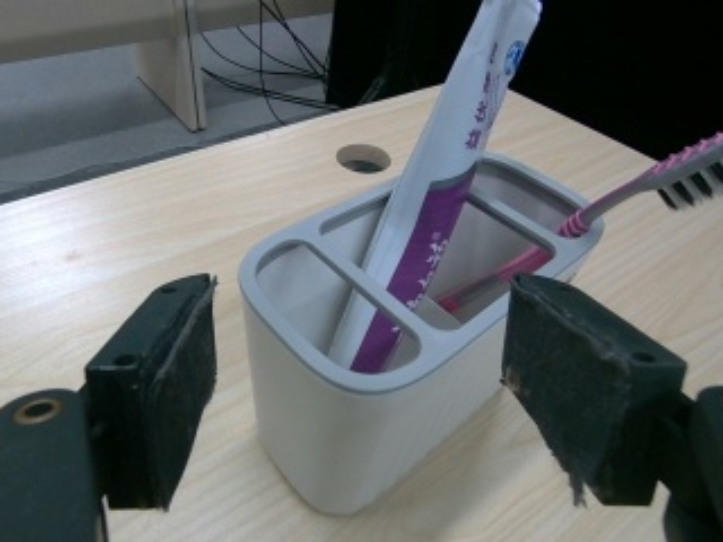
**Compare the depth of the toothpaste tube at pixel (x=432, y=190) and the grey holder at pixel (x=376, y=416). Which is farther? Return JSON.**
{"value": "toothpaste tube"}

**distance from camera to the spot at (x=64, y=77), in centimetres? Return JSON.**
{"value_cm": 183.4}

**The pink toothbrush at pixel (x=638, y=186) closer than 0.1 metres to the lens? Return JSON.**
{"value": false}

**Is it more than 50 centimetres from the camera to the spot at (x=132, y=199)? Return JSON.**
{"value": false}

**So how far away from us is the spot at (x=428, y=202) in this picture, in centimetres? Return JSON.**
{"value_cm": 19.5}

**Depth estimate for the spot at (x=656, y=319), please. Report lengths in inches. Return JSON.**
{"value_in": 13.4}

